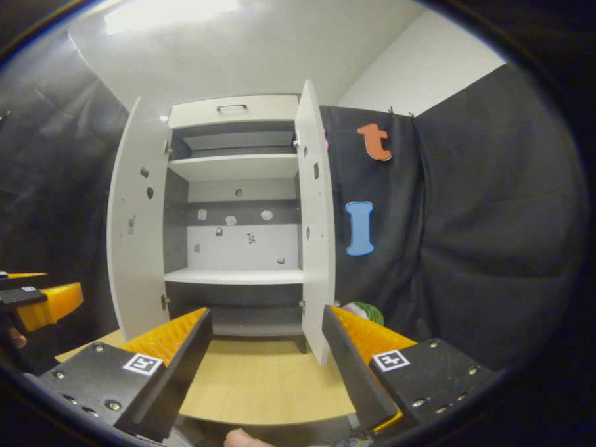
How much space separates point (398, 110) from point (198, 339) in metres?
1.78

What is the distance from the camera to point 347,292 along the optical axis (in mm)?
1071

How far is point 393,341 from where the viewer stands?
94mm

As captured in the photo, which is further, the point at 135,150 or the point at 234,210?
the point at 234,210

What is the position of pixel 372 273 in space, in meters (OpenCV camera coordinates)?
(0.418, 0.303, 1.078)

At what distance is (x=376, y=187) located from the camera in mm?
1096

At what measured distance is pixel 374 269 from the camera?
3.541 feet

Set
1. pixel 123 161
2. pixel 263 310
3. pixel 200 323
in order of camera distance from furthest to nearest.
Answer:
pixel 263 310 → pixel 123 161 → pixel 200 323

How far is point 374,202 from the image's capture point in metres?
1.09

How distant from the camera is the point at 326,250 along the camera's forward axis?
0.43 meters

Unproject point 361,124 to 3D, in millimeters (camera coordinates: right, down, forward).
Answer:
(410, -679, 1127)

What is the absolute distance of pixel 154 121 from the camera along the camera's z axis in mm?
491

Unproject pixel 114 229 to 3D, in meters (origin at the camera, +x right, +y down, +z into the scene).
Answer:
(-0.455, 0.016, 0.380)

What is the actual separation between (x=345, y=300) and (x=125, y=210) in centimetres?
110.6

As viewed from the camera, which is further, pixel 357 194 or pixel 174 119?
pixel 357 194

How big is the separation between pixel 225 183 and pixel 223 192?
47 mm

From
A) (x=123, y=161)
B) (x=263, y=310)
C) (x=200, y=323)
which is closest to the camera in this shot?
(x=200, y=323)

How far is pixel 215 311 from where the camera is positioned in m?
0.80

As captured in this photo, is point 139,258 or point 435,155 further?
point 435,155

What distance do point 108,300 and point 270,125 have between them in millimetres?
1221

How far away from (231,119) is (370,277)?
107.1cm

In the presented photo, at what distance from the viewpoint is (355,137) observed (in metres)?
1.11

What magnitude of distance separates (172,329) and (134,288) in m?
0.50
